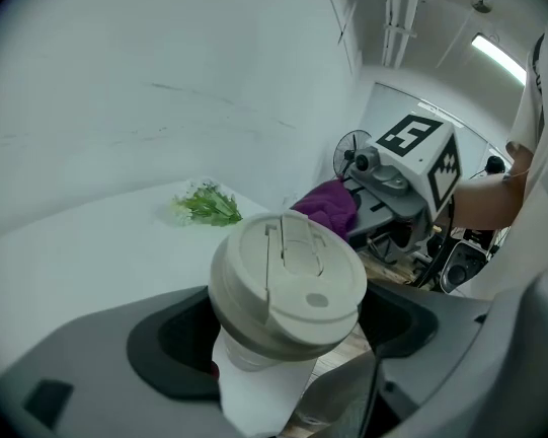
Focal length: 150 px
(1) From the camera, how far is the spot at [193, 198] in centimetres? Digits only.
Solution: 33.8
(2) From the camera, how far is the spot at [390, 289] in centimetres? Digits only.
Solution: 7.4
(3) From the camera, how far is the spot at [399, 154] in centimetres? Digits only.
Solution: 10.3
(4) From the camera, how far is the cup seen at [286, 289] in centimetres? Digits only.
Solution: 7.0
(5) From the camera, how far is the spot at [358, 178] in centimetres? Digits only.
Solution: 14.9
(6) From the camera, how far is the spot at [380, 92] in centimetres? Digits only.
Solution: 157.0
